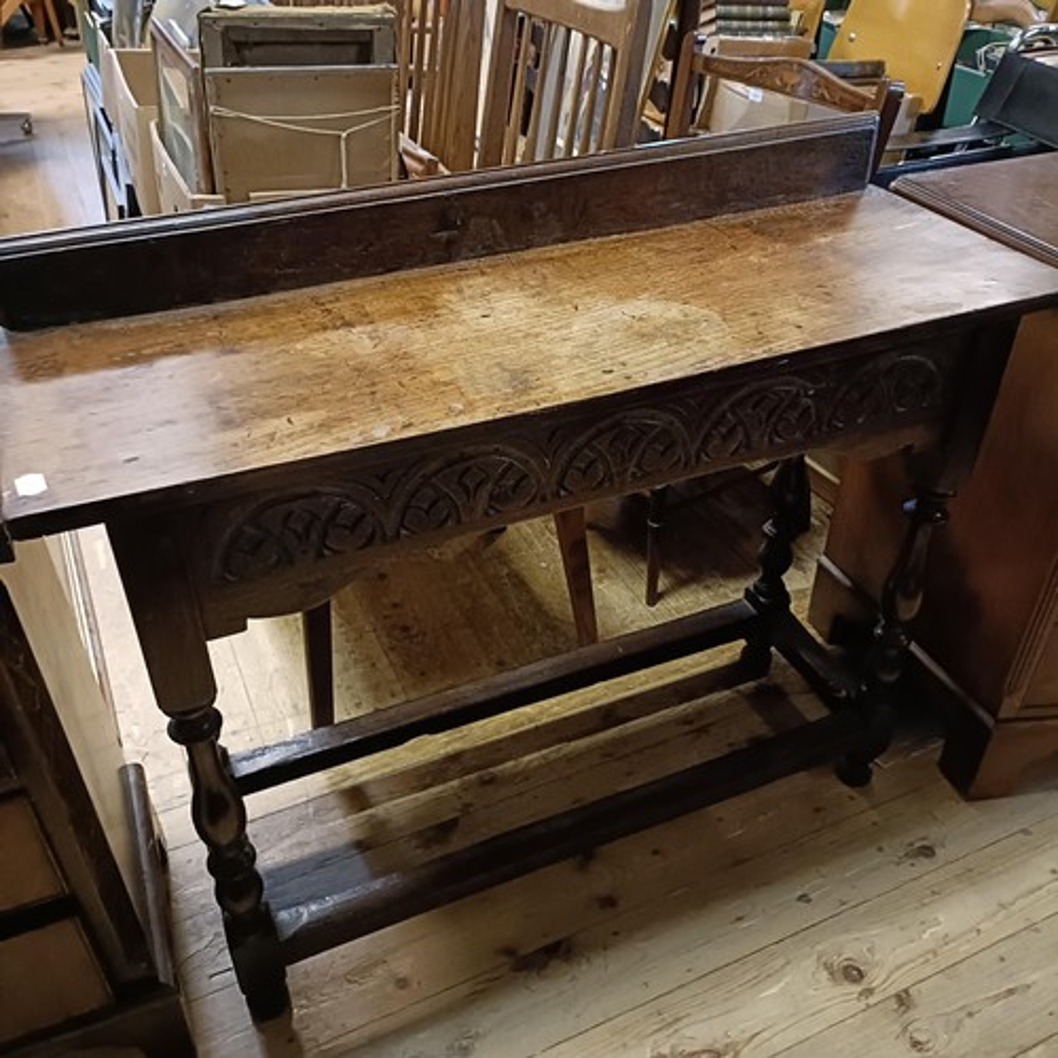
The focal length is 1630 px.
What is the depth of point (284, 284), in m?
1.983
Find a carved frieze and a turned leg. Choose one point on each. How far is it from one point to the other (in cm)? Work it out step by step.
Carved frieze: pixel (578, 460), depth ≈ 190.5 cm
Turned leg: pixel (206, 752), depth ≈ 196.5 cm
Gap in the image plane ≈ 56.6 cm
Depth gap = 196.5 - 190.5 = 6.0 cm
Distance = sqrt(gap in the image plane^2 + depth gap^2) = sqrt(56.6^2 + 6.0^2) = 56.9 cm
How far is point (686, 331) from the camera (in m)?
1.932
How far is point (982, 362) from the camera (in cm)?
207.6
